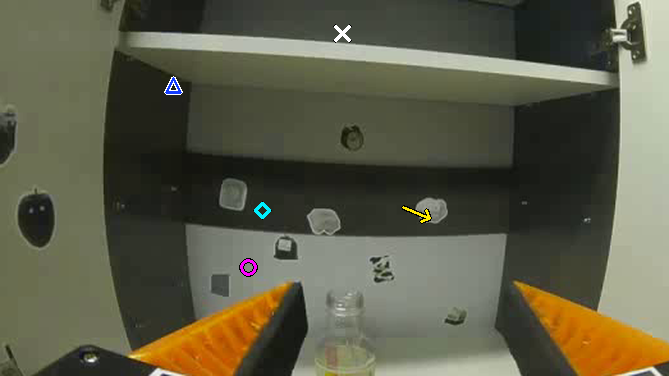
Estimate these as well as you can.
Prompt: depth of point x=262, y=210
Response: 22.5 inches from the camera.

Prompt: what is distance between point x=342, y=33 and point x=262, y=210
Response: Best guess: 11.9 inches.

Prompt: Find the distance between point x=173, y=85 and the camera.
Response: 18.5 inches, roughly.

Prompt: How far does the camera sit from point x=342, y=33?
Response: 21.1 inches, roughly.

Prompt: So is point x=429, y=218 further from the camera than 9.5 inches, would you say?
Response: yes

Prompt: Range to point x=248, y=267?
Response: The depth is 23.0 inches.

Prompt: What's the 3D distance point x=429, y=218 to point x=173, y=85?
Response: About 15.8 inches apart.

